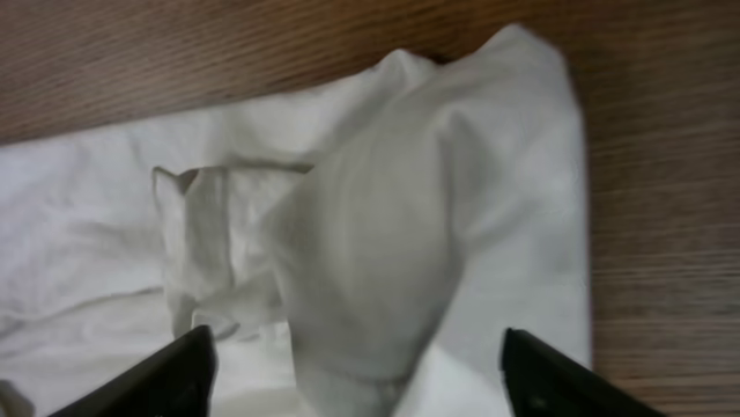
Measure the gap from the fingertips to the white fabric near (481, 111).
About 8.8 cm.

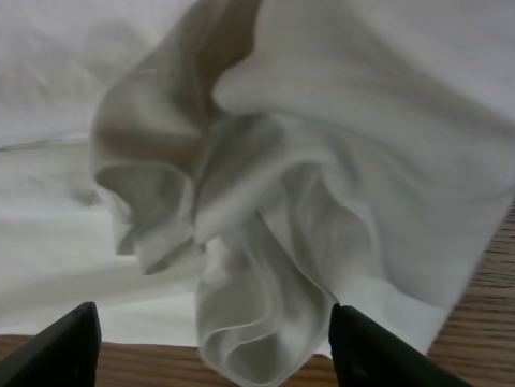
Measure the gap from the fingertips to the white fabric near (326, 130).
About 6.8 cm.

